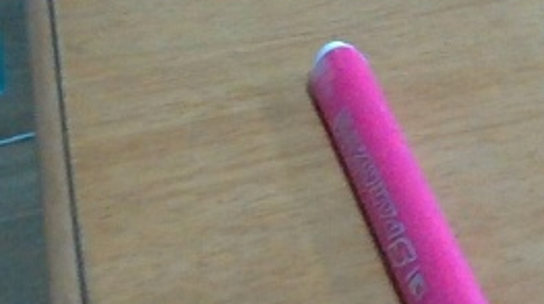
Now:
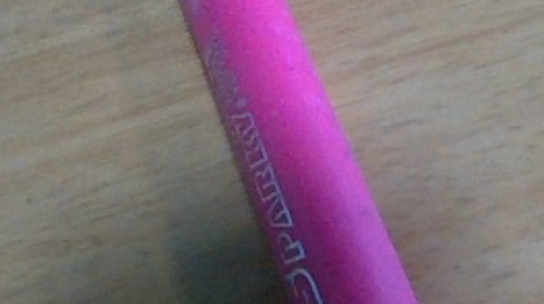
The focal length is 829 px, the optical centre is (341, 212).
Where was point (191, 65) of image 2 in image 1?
[318, 130]
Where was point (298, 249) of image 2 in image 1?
[400, 227]
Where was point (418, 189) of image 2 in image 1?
[463, 209]
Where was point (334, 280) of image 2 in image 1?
[422, 243]
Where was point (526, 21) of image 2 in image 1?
[528, 118]
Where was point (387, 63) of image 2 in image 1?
[442, 137]
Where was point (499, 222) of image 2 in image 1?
[512, 230]
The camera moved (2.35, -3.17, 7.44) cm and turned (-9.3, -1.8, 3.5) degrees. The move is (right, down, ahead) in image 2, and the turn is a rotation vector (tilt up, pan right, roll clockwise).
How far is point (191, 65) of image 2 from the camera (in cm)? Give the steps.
In image 1: (318, 130)
Lens distortion: small
Without the rotation = (318, 130) rotated by (9.3, 1.8, -3.5) degrees = (334, -8)
Parallax in x = 334 - 191 = 143 px
Pixels from centre = 334 - 341 = -7 px
Depth = (focal length * move right - pixels from centre * move ahead) / parallax = (829 * 2.35 - (-7) * 7.44) / 143 = (1948.15 - (-52.08)) / 143 = 2000.23 / 143 = 14.0 cm
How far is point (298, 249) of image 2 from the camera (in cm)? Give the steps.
In image 1: (400, 227)
Lens distortion: small
Without the rotation = (400, 227) rotated by (9.3, 1.8, -3.5) degrees = (424, 87)
Parallax in y = 87 - 249 = -162 px
Pixels from centre = 87 - 212 = -125 px
Depth = (focal length * move down - pixels from centre * move ahead) / parallax = (829 * (-3.17) - (-125) * 7.44) / (-162) = (-2627.93 - (-930)) / (-162) = -1697.93 / (-162) = 10.5 cm
